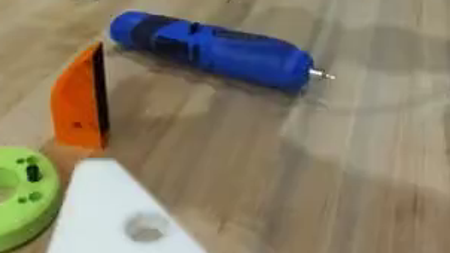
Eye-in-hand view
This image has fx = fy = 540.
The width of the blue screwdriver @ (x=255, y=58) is 4.2 centimetres.
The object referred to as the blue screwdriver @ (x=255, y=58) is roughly 22.5 centimetres long.
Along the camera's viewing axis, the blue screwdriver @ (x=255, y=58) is 48.7 centimetres out.
